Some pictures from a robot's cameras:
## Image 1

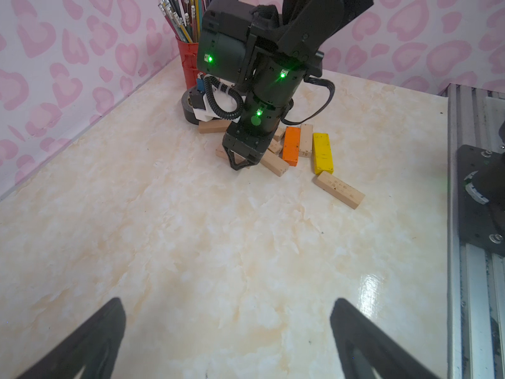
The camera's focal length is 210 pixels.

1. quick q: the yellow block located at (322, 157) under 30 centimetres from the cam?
No.
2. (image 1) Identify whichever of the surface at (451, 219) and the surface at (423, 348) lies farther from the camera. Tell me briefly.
Farther: the surface at (451, 219)
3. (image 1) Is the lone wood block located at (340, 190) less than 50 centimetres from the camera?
Yes.
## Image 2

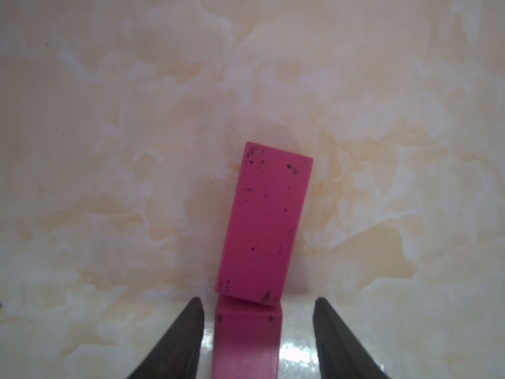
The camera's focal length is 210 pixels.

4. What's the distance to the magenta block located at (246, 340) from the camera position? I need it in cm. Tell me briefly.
8.0 centimetres.
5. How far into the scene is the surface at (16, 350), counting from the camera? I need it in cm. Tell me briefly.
I'd estimate 10.4 centimetres.
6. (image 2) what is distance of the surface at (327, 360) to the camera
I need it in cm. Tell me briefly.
It's roughly 7.9 centimetres from the lens.
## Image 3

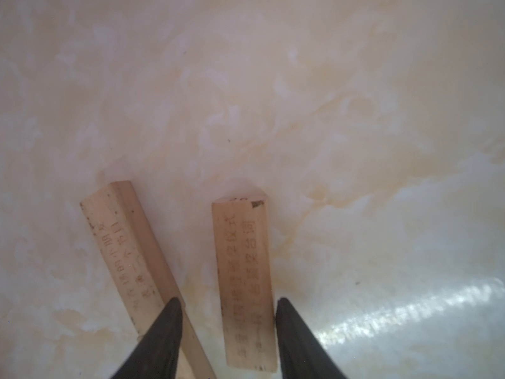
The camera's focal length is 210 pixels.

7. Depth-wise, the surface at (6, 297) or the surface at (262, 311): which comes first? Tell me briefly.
The nearer one is the surface at (262, 311).
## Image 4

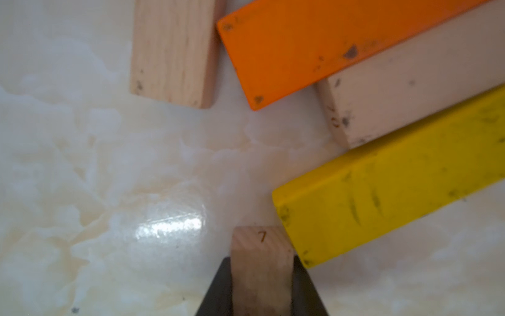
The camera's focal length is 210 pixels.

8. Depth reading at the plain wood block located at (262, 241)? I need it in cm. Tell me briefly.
Roughly 8.5 centimetres.
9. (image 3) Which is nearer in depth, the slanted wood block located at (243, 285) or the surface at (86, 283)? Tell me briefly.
That would be the slanted wood block located at (243, 285).
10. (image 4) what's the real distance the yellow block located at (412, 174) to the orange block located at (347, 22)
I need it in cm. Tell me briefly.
approx 5.2 centimetres
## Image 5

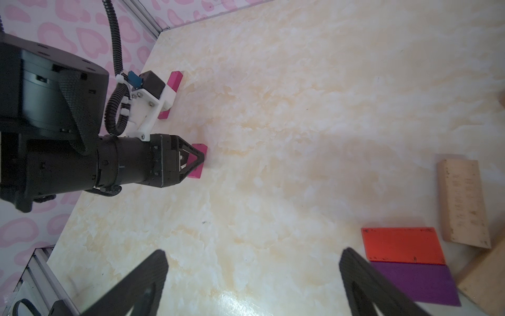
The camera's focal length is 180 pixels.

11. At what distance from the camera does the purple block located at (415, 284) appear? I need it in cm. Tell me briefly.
Looks like 16.4 centimetres.
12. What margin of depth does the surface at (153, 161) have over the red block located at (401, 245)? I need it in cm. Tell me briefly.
My estimate is 4.6 centimetres.
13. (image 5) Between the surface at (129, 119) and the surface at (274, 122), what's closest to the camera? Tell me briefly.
That's the surface at (129, 119).
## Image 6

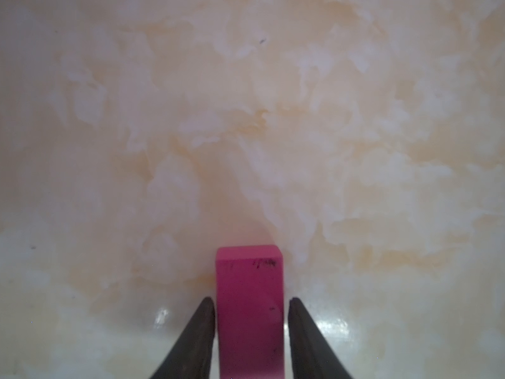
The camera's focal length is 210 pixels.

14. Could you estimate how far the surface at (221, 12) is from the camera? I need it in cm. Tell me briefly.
Around 9.2 centimetres.
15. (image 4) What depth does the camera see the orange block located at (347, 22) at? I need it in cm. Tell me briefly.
Roughly 6.3 centimetres.
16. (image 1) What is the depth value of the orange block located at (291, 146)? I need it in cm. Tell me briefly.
About 42.5 centimetres from the camera.
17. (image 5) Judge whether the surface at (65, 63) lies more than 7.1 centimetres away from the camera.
Yes.
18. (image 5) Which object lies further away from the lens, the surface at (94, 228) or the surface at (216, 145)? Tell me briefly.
The more distant is the surface at (94, 228).
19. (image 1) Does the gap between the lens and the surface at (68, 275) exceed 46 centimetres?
No.
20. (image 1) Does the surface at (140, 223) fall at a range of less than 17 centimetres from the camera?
No.
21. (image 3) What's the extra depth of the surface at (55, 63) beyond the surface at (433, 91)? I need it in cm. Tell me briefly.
Depth difference is 2.1 centimetres.
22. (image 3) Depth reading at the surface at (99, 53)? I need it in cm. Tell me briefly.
About 10.5 centimetres.
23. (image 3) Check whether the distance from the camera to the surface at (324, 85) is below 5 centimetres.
No.
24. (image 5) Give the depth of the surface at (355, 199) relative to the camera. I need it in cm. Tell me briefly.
The surface at (355, 199) sits about 21.6 centimetres away.
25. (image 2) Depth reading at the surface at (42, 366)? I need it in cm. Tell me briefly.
10.5 centimetres.
